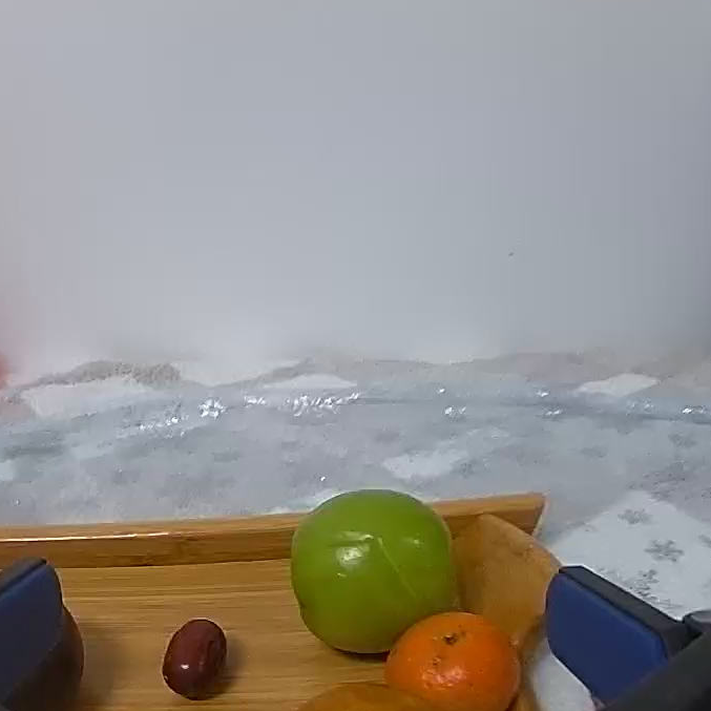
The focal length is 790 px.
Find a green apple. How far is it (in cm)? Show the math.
Location: (370, 559)
Endpoints: (292, 580), (453, 561)
Size in the image = √((453 − 292)² + (580 − 561)²) = 162 px
Physical size ≈ 5.4 cm
Depth = focal length × physical size / size in the image = 790 × 5.4 / 162 = 26.3 cm
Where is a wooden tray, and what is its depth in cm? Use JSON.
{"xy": [137, 582], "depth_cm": 32.1}
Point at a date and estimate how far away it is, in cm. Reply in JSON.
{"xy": [195, 659], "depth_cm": 25.4}
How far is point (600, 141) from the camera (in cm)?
59.7
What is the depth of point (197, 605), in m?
0.30
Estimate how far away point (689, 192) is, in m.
0.61
